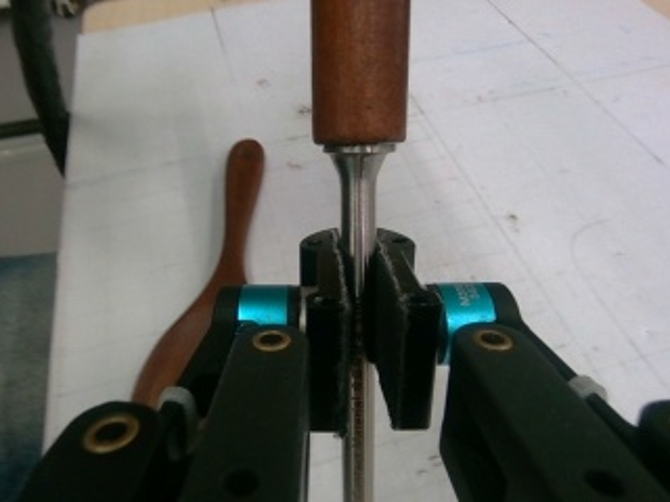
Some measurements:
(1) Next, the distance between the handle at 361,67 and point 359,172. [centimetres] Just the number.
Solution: 2.2
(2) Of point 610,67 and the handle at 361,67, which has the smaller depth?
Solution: handle at 361,67
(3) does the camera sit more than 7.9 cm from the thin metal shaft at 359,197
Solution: Yes
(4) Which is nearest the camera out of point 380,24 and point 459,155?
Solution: point 380,24
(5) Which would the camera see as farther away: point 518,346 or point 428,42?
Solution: point 428,42
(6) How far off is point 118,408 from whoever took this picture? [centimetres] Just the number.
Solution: 5.7
